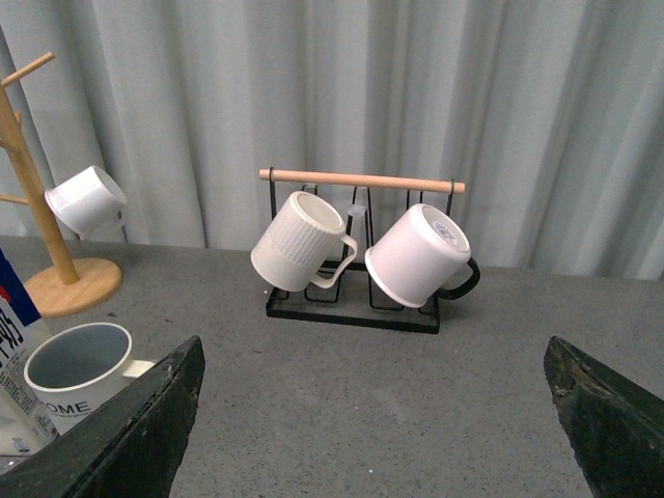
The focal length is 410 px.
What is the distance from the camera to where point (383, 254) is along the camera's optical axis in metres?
0.473

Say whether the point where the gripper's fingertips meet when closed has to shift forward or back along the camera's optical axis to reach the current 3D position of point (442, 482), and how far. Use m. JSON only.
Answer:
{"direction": "forward", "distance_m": 0.257}

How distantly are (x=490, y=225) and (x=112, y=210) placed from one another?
0.557 metres

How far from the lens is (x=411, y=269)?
1.480 feet

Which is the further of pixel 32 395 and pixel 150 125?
pixel 150 125

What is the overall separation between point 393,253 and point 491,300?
21.7 cm

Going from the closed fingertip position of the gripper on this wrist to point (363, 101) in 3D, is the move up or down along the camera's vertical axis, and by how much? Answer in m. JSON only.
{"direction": "up", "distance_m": 0.230}

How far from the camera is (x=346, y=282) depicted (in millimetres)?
616

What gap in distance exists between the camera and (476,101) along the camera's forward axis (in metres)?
0.582

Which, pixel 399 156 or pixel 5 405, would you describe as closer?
pixel 5 405

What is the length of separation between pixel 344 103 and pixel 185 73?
226 mm

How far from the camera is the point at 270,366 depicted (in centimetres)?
47.2

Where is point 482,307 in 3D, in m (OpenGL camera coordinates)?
(0.210, -0.075, -0.576)

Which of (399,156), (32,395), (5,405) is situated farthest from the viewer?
(399,156)

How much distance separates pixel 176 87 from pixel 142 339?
1.125ft

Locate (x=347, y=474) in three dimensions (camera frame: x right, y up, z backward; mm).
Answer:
(13, -195, -362)

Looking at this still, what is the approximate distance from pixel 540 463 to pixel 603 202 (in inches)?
16.02

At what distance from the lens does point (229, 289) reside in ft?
1.977

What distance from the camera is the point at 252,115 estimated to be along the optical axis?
577 mm

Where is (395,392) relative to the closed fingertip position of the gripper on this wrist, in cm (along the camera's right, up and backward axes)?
(6.0, -12.6, -34.1)

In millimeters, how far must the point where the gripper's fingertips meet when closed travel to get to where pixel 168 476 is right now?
50

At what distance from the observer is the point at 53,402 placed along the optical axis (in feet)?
1.067

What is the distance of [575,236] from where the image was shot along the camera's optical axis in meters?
0.650

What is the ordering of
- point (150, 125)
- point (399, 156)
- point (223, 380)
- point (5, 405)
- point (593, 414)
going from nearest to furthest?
point (593, 414) < point (5, 405) < point (223, 380) < point (150, 125) < point (399, 156)

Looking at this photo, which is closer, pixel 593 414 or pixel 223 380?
pixel 593 414

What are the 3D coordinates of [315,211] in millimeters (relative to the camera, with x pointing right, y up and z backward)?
(-19, 50, -478)

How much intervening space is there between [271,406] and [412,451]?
146mm
